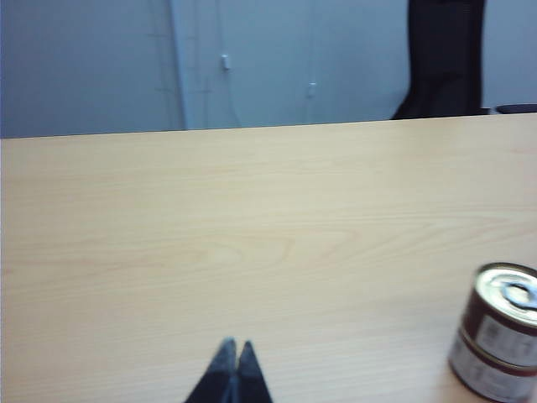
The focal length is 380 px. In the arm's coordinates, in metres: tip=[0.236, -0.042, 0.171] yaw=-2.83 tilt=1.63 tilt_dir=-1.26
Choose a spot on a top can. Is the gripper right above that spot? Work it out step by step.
Top can: pixel (502, 312)
Going straight down, the gripper lands: below the picture
Gap right in the picture ≈ 0.141 m
Gap up in the picture ≈ 0.107 m
Picture right, in the arm's axes = (cos(yaw), sin(yaw)) = (cos(-2.83), sin(-2.83)) = (-0.952, -0.307)
Picture up, in the arm's axes = (-sin(yaw), cos(yaw)) = (0.307, -0.952)
Move = gap right × picture right + gap up × picture up = 0.141 × (-0.952, -0.307) + 0.107 × (0.307, -0.952) = (-0.101, -0.145) m
Target = tip + move = (0.236, -0.042) + (-0.101, -0.145) = (0.135, -0.187) m
Length of the move = √((-0.101)² + (-0.145)²) = 0.177 m
Lined up (within 0.02 m)? 0.177 ≥ 0.02, so no
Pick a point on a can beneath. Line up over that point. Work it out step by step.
Can beneath: pixel (490, 378)
Going straight down, the gripper lands: below the picture
Gap right in the picture ≈ 0.140 m
Gap up in the picture ≈ 0.099 m
Picture right, in the arm's axes = (cos(yaw), sin(yaw)) = (cos(-2.83), sin(-2.83)) = (-0.952, -0.307)
Picture up, in the arm's axes = (-sin(yaw), cos(yaw)) = (0.307, -0.952)
Move = gap right × picture right + gap up × picture up = 0.140 × (-0.952, -0.307) + 0.099 × (0.307, -0.952) = (-0.103, -0.137) m
Target = tip + move = (0.236, -0.042) + (-0.103, -0.137) = (0.133, -0.179) m
Length of the move = √((-0.103)² + (-0.137)²) = 0.171 m
Lined up before moving (within 0.02 m)? 0.171 ≥ 0.02, so no
